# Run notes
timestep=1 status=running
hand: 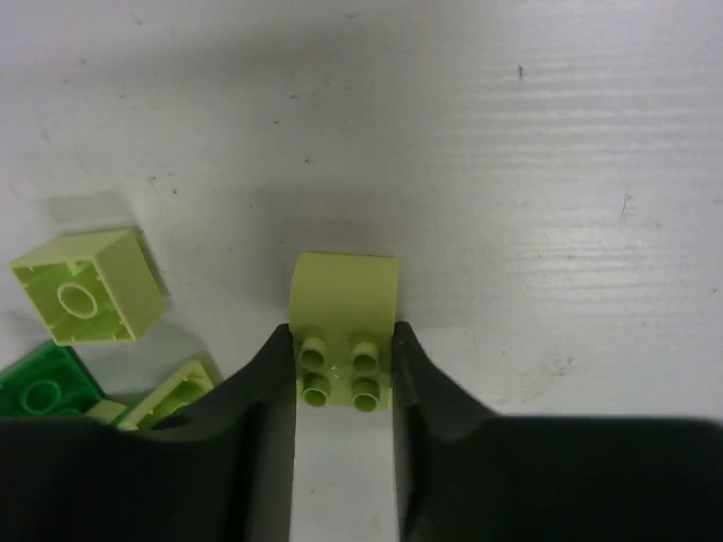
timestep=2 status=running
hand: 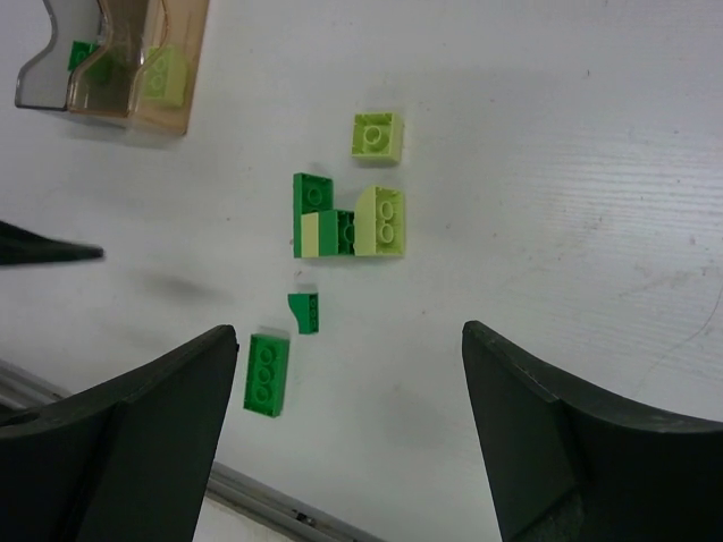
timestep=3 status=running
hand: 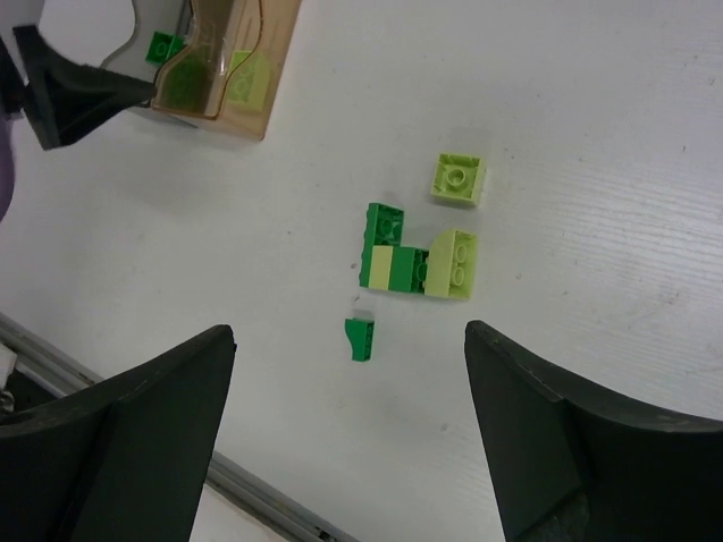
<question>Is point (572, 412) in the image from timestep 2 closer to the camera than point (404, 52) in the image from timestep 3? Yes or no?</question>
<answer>yes</answer>
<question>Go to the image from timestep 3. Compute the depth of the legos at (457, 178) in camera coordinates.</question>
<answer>13.0 inches</answer>
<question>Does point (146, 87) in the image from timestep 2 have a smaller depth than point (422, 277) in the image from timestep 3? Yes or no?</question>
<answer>no</answer>
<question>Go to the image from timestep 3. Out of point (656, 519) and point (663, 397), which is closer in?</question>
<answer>point (656, 519)</answer>
